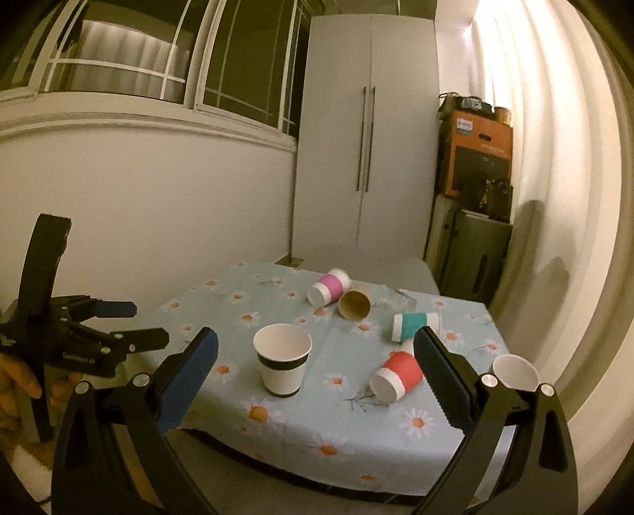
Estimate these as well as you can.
### Which is closer to where the photo was taken from, the surface at [247, 173] or the surface at [207, 88]?
That would be the surface at [207, 88].

### Which is closer to where the photo was taken from, the surface at [261, 112] or the surface at [373, 245]?
That would be the surface at [261, 112].

### Which is closer to where the photo was taken from, the surface at [484, 258] or the surface at [322, 130]?
That would be the surface at [484, 258].

### Report the depth value at the surface at [338, 124].
It's roughly 1.52 meters from the lens.

### In three-dimensional space, how far apart are the surface at [247, 173] and the surface at [322, 130]?
Roughly 0.72 meters.

